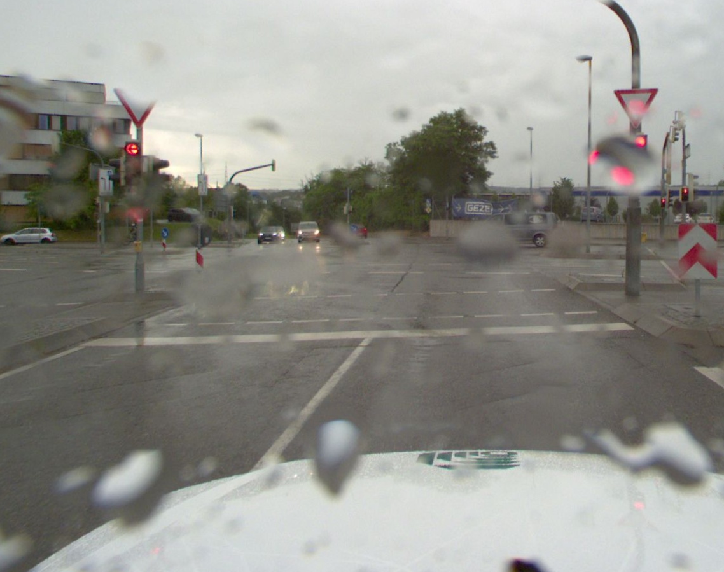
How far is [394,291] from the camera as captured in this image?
42.9 ft

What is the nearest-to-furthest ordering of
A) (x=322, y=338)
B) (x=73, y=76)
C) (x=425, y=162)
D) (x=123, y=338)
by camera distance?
(x=322, y=338) → (x=123, y=338) → (x=73, y=76) → (x=425, y=162)

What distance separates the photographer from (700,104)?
10.1 metres

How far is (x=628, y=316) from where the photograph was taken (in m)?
8.25

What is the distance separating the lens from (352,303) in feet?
38.0

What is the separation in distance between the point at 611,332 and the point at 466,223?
41.5m

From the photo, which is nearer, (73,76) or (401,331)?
(401,331)

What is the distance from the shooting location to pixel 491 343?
7.35 metres

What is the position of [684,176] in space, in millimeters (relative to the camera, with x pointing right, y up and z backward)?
(12799, 4181, -22347)

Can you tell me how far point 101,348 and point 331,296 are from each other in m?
5.05

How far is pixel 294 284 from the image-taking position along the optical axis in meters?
15.8

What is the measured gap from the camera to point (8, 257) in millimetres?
41724

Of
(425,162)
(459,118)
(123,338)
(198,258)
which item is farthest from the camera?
(425,162)

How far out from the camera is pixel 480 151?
57542 mm

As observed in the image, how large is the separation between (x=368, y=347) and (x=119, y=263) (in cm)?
3272

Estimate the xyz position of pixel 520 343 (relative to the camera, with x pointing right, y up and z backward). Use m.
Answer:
(1.92, -0.67, -7.25)

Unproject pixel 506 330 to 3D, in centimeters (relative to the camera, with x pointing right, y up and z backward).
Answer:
(197, -58, -808)

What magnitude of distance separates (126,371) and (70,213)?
59.4m

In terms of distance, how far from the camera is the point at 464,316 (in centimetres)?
938

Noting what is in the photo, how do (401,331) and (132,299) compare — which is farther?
(132,299)

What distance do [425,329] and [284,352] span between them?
6.70 ft

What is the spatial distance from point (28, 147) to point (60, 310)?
2576 inches

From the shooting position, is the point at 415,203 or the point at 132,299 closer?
the point at 132,299
